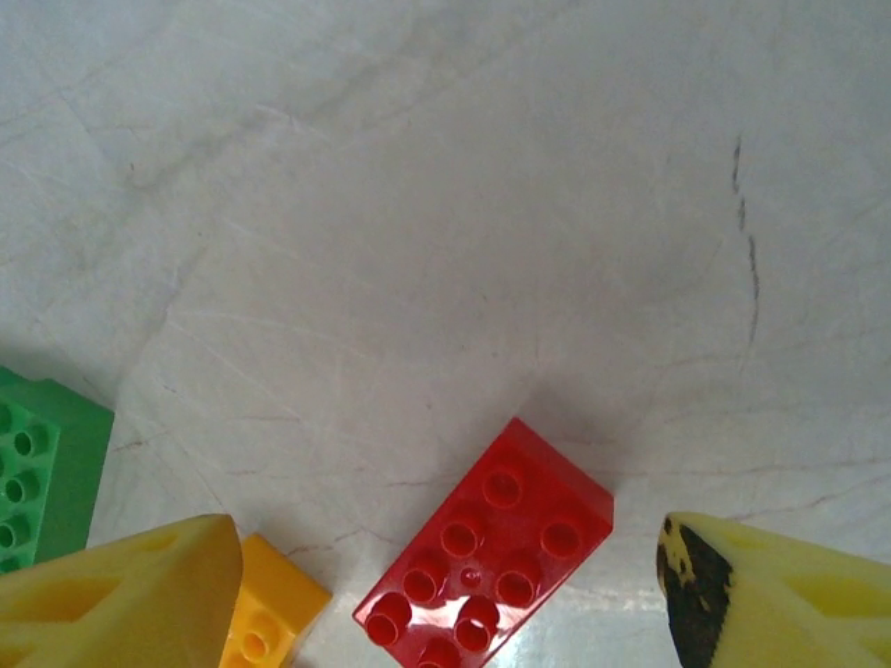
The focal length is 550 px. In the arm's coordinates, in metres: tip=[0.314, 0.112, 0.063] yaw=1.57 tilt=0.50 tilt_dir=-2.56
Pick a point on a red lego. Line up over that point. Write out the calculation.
Red lego: at (486, 558)
Where the gripper would land: (484, 489)
Error right in the picture ~ 0.000 m
Error up in the picture ~ -0.017 m
Picture right, in the arm's axes = (cos(yaw), sin(yaw)) = (cos(1.57), sin(1.57)) = (0.001, 1.000)
Picture up, in the arm's axes = (-sin(yaw), cos(yaw)) = (-1.000, 0.001)
Move = error right * picture right + error up * picture up = 0.000 * (0.001, 1.000) + (-0.017) * (-1.000, 0.001) = (0.017, 0.000) m
Target = tip + move = (0.314, 0.112) + (0.017, 0.000) = (0.331, 0.112) m
Distance to move = sqrt(0.017**2 + 0.000**2) = 0.017 m
Already lined up (within 0.02 m)? 0.017 < 0.02, so yes
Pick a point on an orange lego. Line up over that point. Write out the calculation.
Orange lego: at (276, 613)
Where the gripper would land: (484, 489)
Error right in the picture ~ -0.058 m
Error up in the picture ~ -0.040 m
Picture right, in the arm's axes = (cos(yaw), sin(yaw)) = (cos(1.57), sin(1.57)) = (0.001, 1.000)
Picture up, in the arm's axes = (-sin(yaw), cos(yaw)) = (-1.000, 0.001)
Move = error right * picture right + error up * picture up = -0.058 * (0.001, 1.000) + (-0.040) * (-1.000, 0.001) = (0.040, -0.058) m
Target = tip + move = (0.314, 0.112) + (0.040, -0.058) = (0.354, 0.054) m
Distance to move = sqrt(0.040**2 + (-0.058)**2) = 0.070 m
Already lined up (within 0.02 m)? 0.070 >= 0.02, so no
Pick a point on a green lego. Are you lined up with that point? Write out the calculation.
Green lego: at (42, 466)
Where the gripper would land: (484, 489)
Error right in the picture ~ -0.139 m
Error up in the picture ~ -0.006 m, ignoring height (the point only appears above the landing spot because of the viewpoint)
Picture right, in the arm's axes = (cos(yaw), sin(yaw)) = (cos(1.57), sin(1.57)) = (0.001, 1.000)
Picture up, in the arm's axes = (-sin(yaw), cos(yaw)) = (-1.000, 0.001)
Move = error right * picture right + error up * picture up = -0.139 * (0.001, 1.000) + (-0.006) * (-1.000, 0.001) = (0.006, -0.139) m
Target = tip + move = (0.314, 0.112) + (0.006, -0.139) = (0.320, -0.027) m
Distance to move = sqrt(0.006**2 + (-0.139)**2) = 0.139 m
Lined up (within 0.02 m)? 0.139 >= 0.02, so no
